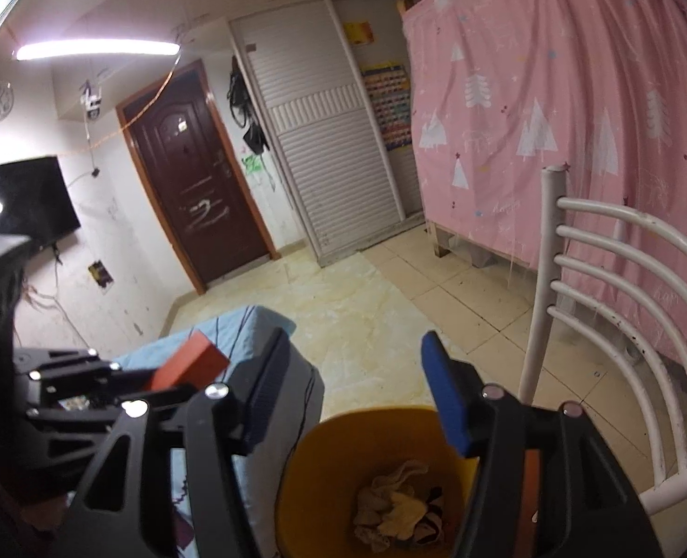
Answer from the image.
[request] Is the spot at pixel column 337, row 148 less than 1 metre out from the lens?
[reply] No
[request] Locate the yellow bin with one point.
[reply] column 303, row 478
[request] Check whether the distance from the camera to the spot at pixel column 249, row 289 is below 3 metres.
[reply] Yes
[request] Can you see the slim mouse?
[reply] No
